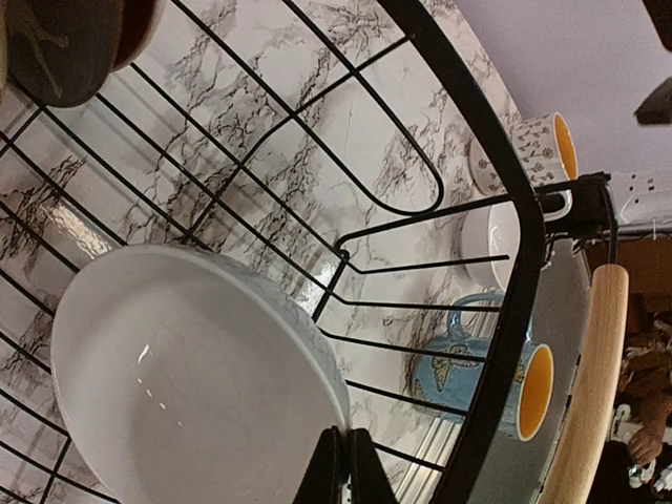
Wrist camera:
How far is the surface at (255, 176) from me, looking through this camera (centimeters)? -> around 23.0 centimeters
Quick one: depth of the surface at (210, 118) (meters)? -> around 0.216 meters
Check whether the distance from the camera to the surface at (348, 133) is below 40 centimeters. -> yes
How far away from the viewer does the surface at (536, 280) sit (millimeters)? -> around 155 millimeters
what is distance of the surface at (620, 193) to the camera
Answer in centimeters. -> around 35.6 centimeters
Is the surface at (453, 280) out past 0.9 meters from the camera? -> no
